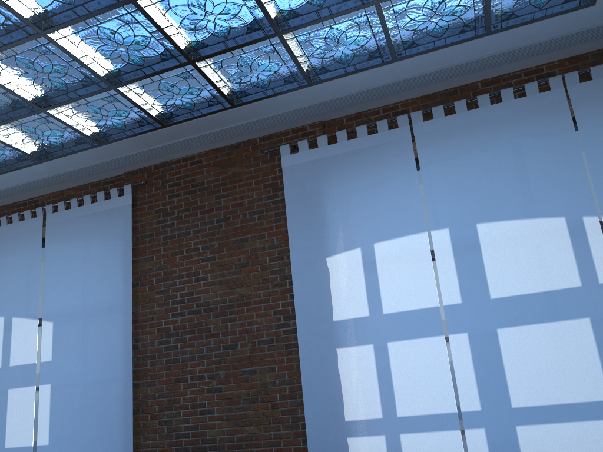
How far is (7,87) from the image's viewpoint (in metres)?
4.36

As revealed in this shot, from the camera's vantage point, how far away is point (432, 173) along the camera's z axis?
15.6 ft

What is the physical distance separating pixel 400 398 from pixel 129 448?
2.74 m

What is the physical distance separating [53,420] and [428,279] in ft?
13.7

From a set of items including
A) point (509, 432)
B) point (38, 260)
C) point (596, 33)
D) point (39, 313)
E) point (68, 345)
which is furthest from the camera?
point (39, 313)

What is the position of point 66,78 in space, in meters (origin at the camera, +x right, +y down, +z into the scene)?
(-1.94, -1.39, 4.32)

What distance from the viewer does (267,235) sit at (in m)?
5.26

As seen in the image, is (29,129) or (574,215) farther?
(29,129)

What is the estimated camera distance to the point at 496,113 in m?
4.68

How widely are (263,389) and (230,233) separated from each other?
5.28 feet

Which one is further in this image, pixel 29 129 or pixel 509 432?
pixel 29 129

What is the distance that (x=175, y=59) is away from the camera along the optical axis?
4.22 m

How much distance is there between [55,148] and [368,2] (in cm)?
354

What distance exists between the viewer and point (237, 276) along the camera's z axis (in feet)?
17.3

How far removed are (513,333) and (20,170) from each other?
17.5 feet

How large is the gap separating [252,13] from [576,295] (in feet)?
10.8

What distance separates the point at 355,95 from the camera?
4934 mm

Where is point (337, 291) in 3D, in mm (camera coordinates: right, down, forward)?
(333, 412, 4799)

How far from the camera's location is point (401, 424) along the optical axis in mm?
4352

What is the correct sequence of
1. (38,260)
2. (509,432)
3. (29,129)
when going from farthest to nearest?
1. (38,260)
2. (29,129)
3. (509,432)

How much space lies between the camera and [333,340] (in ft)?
15.4

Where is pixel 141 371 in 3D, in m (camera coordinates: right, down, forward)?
(-1.66, 1.29, 5.40)

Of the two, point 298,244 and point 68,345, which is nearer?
point 298,244
